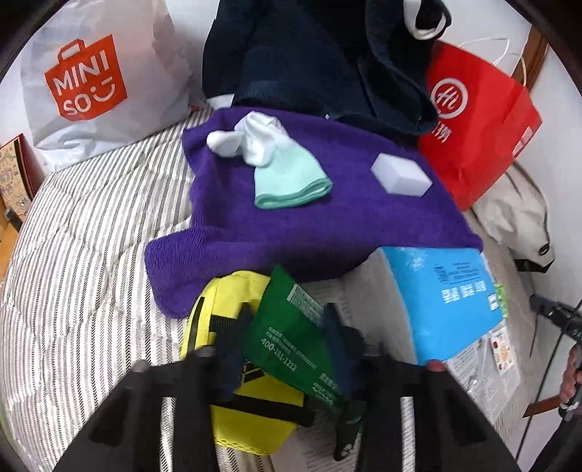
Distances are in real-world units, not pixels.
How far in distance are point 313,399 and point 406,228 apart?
211 mm

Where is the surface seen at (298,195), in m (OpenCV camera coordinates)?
(0.009, -0.049, 0.189)

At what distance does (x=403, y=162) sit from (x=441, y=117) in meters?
0.150

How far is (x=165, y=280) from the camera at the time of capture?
12.3cm

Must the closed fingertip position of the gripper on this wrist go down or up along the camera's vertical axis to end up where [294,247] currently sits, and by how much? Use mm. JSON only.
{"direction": "up", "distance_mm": 38}

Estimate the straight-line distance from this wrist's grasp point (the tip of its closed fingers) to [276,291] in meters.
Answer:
0.027

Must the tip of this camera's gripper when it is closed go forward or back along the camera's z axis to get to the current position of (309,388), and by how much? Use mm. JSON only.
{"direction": "back", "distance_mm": 32}

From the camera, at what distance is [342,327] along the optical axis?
9.3 cm

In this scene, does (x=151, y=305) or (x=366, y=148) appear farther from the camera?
(x=366, y=148)

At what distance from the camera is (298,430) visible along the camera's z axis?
112 millimetres

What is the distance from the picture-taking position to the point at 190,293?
0.135 meters

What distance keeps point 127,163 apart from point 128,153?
2.4 centimetres

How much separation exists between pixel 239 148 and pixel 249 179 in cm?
3.3

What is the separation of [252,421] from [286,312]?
0.062 metres

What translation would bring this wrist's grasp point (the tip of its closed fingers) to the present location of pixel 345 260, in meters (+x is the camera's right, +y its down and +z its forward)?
(0.041, -0.029, 0.024)

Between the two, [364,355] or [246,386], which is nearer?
[364,355]

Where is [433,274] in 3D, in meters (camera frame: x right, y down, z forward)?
(0.100, 0.015, 0.129)

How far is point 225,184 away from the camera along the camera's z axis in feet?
0.629

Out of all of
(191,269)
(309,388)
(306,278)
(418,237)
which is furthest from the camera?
(418,237)

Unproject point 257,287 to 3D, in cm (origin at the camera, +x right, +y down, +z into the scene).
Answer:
(-1.8, 2.1, 12.8)

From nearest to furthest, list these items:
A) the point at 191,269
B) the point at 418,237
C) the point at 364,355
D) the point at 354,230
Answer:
1. the point at 364,355
2. the point at 191,269
3. the point at 354,230
4. the point at 418,237

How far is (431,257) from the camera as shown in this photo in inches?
5.43

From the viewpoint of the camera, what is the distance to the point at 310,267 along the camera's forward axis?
15.2cm

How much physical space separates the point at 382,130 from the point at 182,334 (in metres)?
0.346

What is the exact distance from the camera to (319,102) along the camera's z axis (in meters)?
0.259

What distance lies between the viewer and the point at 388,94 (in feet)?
0.865
